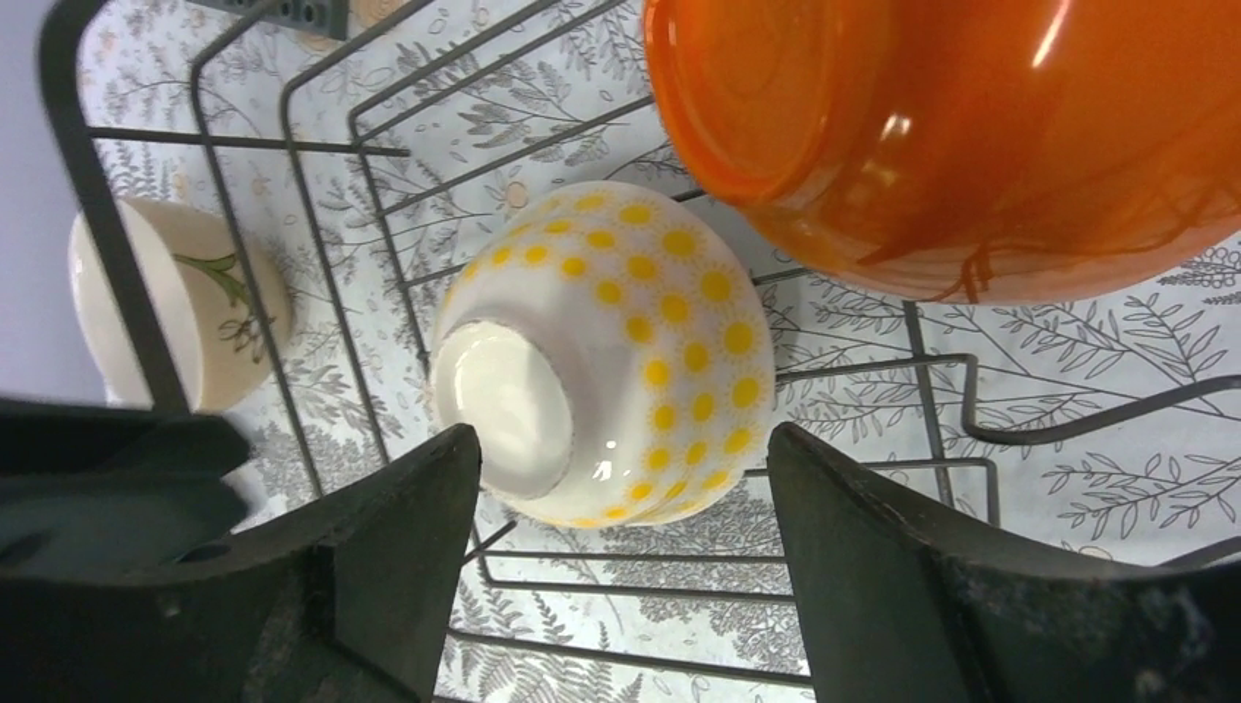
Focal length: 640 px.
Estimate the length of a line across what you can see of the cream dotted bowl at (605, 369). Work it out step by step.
Real size ≈ 10.2 cm
Edge pixels: (506, 233), (710, 504)
Size in the image = sqrt((710 - 506)^2 + (504 - 233)^2) = 339 px
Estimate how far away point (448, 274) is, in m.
0.279
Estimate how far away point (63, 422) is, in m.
0.146
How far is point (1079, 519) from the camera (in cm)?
18.2
